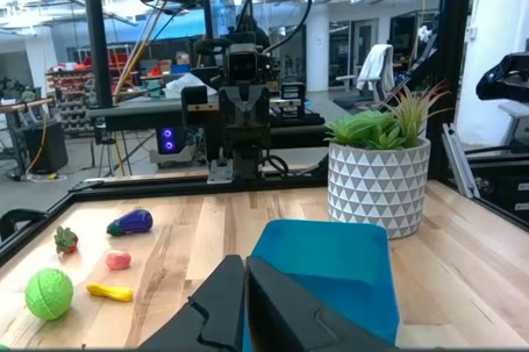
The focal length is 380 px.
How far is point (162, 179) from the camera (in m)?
0.838
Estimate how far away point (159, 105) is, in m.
1.135
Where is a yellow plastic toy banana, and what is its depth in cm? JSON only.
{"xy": [116, 293], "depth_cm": 44.9}
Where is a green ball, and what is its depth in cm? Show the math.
Location: (49, 291)
Edges: (32, 277), (66, 311)
Span in pixels = √((66 − 32)² + (311 − 277)²) = 48 px
Actual span ≈ 5.1 cm
Distance from the camera = focal length × actual span ÷ span in pixels = 380 × 5.1 ÷ 48 = 40.4 cm
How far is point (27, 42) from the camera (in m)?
4.729
